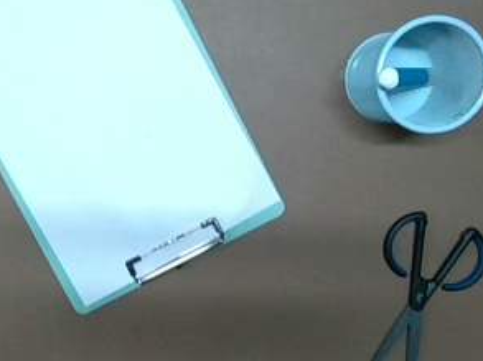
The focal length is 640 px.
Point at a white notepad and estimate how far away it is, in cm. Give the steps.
Pixel: (83, 75)
Edges: (1, 170), (209, 60)
Apparent size = √((209 − 1)² + (170 − 60)²) = 235 px
Actual size ≈ 21.8 cm
Depth = focal length × actual size / apparent size = 640 × 21.8 / 235 = 59.4 cm
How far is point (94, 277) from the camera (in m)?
0.60
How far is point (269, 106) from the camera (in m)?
0.59
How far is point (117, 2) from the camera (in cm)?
57.9
